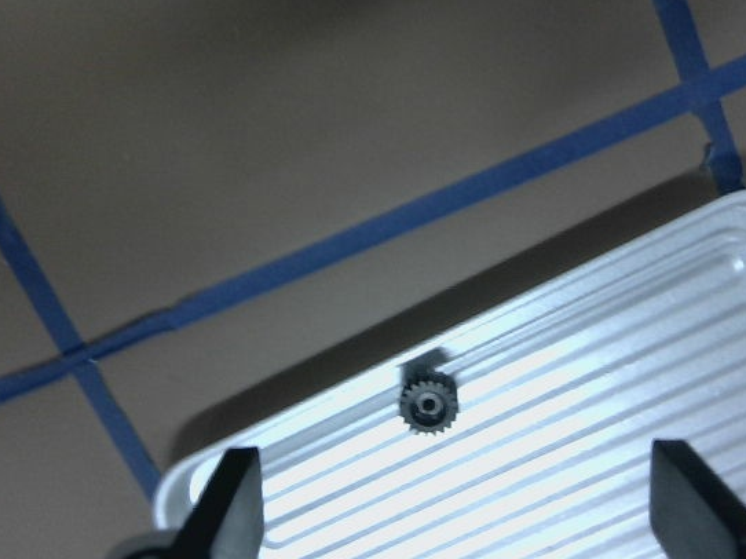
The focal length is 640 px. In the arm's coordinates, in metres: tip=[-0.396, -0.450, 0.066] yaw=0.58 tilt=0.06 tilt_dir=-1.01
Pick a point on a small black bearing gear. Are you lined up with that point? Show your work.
Small black bearing gear: pixel (427, 404)
Where the gripper would land: (438, 355)
Error right in the picture ≈ -0.004 m
Error up in the picture ≈ -0.014 m
Picture right, in the arm's axes = (cos(yaw), sin(yaw)) = (cos(0.58), sin(0.58)) = (0.836, 0.548)
Picture up, in the arm's axes = (-sin(yaw), cos(yaw)) = (-0.548, 0.836)
Move = error right × picture right + error up × picture up = -0.004 × (0.836, 0.548) + (-0.014) × (-0.548, 0.836) = (0.004, -0.014) m
Goal = tip + move = (-0.396, -0.450) + (0.004, -0.014) = (-0.392, -0.464) m
Distance to move = √(0.004² + (-0.014)²) = 0.015 m
Lined up (within 0.02 m)? 0.015 < 0.02, so yes
